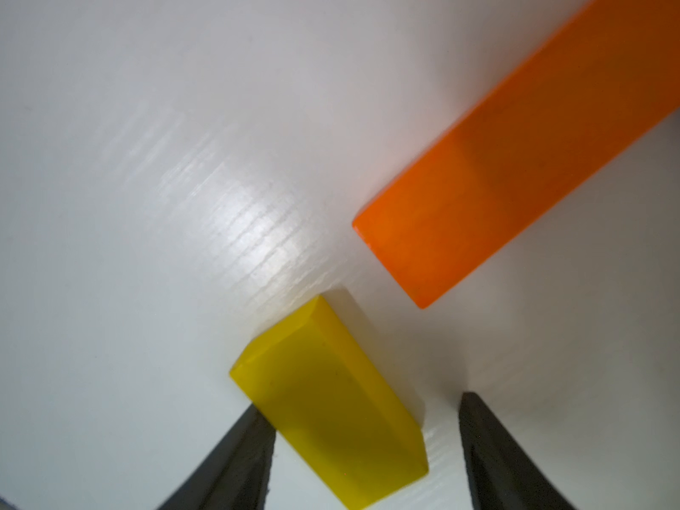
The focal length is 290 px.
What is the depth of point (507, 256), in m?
0.09
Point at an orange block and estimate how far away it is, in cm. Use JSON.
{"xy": [633, 55], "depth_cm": 6.0}
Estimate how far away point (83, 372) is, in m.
0.09
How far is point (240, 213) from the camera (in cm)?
7.9
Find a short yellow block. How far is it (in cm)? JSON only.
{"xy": [305, 372], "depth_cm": 7.5}
